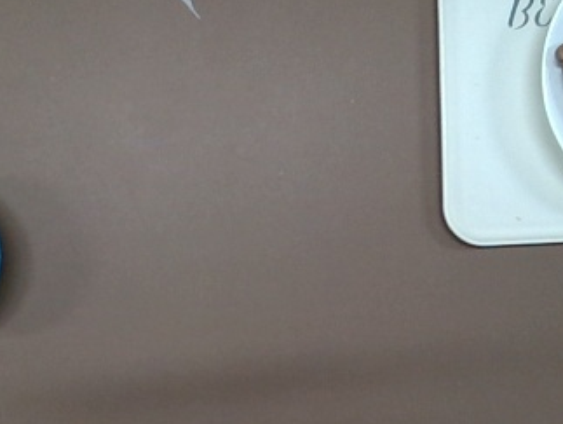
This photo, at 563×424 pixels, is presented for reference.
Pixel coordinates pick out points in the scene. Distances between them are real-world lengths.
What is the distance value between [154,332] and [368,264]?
0.191 metres

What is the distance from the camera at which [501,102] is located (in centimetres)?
60.0

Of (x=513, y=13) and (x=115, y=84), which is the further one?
(x=513, y=13)

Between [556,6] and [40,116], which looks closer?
[40,116]

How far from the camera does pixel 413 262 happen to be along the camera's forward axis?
0.587 m

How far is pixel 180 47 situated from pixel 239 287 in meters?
0.206

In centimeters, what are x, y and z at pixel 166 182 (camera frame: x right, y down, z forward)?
(-9.8, -2.5, 56.8)

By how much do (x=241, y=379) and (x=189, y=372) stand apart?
0.045m

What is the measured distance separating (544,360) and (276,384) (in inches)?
9.07

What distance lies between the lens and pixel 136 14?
57.1 centimetres

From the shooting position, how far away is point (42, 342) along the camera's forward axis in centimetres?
55.0

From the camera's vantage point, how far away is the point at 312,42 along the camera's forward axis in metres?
0.586

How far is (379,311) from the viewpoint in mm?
582

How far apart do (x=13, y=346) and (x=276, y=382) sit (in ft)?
0.747

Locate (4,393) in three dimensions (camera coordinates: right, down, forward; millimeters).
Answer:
(-238, 155, 545)

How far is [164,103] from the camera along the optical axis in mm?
570

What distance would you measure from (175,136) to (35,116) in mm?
119

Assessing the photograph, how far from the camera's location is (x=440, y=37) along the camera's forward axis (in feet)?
1.956

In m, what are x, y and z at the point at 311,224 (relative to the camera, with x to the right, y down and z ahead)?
(0.024, 0.011, 0.579)

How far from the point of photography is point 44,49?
0.561 metres

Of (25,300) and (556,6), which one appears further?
(556,6)
